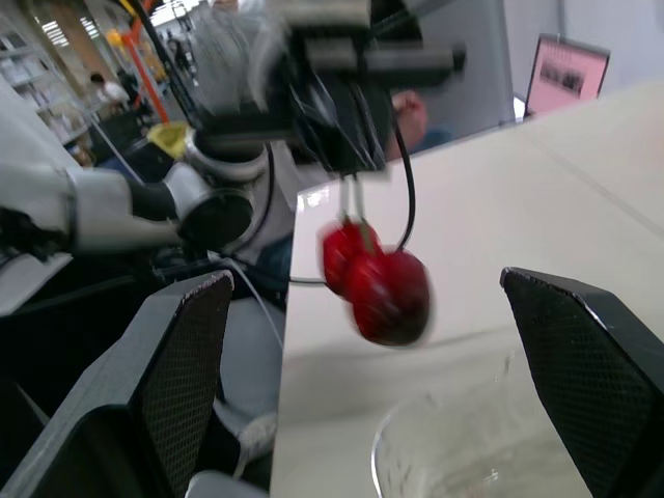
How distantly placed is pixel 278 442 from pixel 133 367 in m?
0.319

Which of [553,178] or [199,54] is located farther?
[553,178]

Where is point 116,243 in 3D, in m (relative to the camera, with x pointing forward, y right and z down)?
(0.325, -0.174, -0.006)

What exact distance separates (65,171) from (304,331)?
0.267 metres

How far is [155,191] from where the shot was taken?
0.341 metres

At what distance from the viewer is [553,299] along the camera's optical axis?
80mm

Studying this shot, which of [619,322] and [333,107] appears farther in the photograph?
[333,107]

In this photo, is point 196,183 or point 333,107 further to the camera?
point 196,183

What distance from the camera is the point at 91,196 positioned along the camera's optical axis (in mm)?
305

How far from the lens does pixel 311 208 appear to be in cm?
69.0

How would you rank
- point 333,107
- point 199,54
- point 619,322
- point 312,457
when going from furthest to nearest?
point 312,457, point 199,54, point 333,107, point 619,322

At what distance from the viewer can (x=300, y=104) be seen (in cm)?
16.4

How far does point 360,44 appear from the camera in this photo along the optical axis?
162mm

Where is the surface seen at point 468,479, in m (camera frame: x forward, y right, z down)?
(0.268, 0.091, 0.153)

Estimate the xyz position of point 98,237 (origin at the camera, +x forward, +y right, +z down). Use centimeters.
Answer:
(31.3, -18.2, -1.0)

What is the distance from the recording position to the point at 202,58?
249mm

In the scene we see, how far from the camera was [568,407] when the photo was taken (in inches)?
3.01

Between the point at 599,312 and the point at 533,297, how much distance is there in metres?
0.020

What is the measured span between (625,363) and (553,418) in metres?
0.028

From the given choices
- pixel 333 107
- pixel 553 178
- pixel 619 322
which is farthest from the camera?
pixel 553 178

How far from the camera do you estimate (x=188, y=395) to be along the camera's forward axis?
0.236 ft

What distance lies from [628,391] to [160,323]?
0.247 feet

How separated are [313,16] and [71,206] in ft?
0.781
